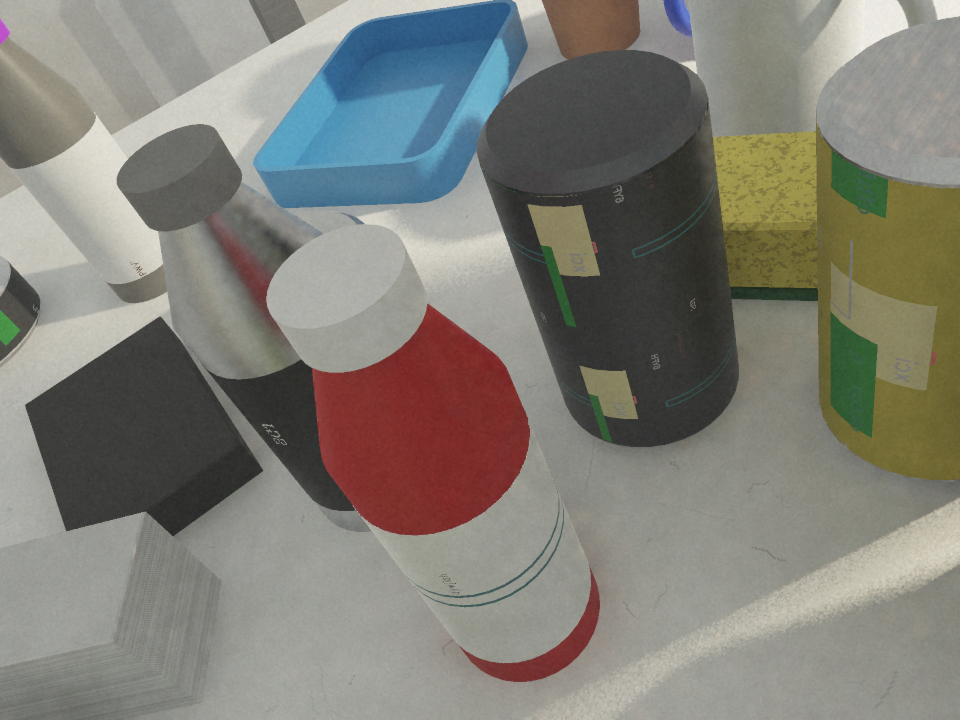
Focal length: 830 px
| lens-to-box @ [139, 436] distance | 35.5 cm |
| depth reading for the bottle @ [437, 454] | 17.8 cm |
| camera depth of the can @ [619, 240] | 22.6 cm |
| camera depth of the spot at pixel [222, 98] | 61.2 cm |
| camera depth of the tray @ [395, 109] | 51.6 cm |
| the bottle @ [437, 454] to the can @ [619, 240] straight line | 8.5 cm |
| the spot at pixel [222, 98] to the box @ [139, 436] dist | 34.5 cm |
